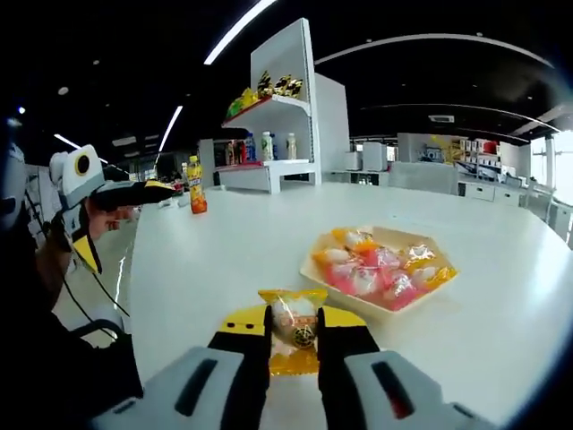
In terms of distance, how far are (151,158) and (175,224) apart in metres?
7.426

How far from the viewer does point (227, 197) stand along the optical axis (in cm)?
98.5

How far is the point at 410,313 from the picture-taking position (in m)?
0.158

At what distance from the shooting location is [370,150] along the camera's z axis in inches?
90.24

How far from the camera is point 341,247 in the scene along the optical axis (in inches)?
10.42

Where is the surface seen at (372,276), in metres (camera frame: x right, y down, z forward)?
(0.079, 0.062, 0.173)

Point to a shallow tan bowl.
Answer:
[315, 273]

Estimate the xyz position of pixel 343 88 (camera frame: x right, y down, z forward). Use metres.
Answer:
(0.992, -2.587, 3.111)

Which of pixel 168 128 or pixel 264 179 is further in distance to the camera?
pixel 168 128

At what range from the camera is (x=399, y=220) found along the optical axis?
0.442 m

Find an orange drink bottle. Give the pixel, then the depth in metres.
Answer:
(196, 186), 0.633 metres

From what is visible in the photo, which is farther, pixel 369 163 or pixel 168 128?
pixel 168 128

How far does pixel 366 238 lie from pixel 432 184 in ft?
3.060

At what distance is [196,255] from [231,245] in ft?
0.252

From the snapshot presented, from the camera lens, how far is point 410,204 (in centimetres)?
59.8

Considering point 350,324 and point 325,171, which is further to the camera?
point 325,171

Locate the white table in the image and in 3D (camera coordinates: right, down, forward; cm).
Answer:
(224,242), at (-15.3, 5.9, 38.9)

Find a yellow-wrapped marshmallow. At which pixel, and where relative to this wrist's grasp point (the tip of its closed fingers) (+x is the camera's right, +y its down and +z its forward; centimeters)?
[293, 321], offset (-1.2, 0.3, -3.6)

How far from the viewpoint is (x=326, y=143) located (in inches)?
114.57

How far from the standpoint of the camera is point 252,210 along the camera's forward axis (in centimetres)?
64.6

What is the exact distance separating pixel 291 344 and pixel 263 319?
0.074 feet
